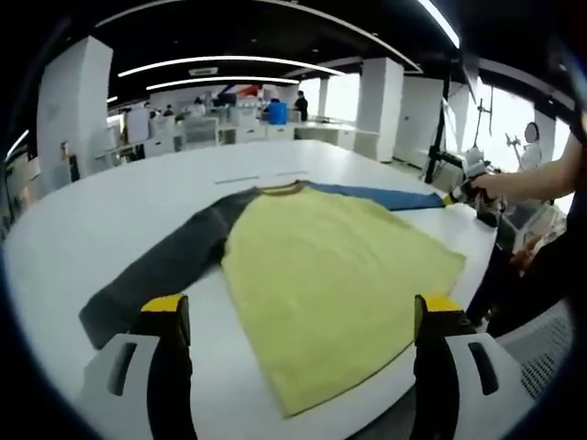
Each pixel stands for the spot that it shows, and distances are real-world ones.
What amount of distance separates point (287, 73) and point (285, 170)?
7.117 m

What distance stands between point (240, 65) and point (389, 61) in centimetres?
446.2

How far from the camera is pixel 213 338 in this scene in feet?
0.492

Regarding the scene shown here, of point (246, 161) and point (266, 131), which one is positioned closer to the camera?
point (246, 161)

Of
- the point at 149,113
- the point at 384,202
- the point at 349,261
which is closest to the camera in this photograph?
the point at 349,261

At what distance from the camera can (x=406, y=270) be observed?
0.252 metres

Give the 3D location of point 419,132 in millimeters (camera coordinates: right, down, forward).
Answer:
(2967, -2070, 3905)

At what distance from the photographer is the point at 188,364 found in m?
0.053

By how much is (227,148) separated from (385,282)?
3.104ft

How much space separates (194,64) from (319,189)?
639.3 cm

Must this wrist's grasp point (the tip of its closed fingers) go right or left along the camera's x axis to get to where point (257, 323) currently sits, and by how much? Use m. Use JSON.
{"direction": "left", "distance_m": 0.043}

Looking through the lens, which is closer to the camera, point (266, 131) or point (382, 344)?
point (382, 344)

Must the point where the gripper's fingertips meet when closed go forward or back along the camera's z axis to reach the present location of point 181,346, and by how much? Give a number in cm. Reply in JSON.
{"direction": "back", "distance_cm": 6.9}

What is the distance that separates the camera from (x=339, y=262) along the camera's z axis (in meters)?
0.265

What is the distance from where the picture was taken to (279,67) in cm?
516.1

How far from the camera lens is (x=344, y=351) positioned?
5.94 inches

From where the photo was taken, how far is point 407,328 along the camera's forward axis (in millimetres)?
168

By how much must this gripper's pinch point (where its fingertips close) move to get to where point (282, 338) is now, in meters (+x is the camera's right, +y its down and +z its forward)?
(-0.015, 0.070, 0.038)

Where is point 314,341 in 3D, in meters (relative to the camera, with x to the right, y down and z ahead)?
(0.013, 0.124, 0.161)

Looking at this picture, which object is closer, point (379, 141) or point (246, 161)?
point (246, 161)

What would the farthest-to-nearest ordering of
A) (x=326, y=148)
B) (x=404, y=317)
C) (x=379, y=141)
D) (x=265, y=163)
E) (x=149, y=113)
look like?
(x=379, y=141), (x=149, y=113), (x=326, y=148), (x=265, y=163), (x=404, y=317)

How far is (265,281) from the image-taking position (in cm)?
22.5

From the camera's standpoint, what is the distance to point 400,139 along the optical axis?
4.444m

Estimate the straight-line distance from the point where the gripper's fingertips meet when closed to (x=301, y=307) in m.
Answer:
0.089

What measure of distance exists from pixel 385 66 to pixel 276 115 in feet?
9.734

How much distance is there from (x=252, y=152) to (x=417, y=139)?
4.758 metres

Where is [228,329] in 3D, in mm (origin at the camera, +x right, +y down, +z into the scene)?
(-73, 116, 163)
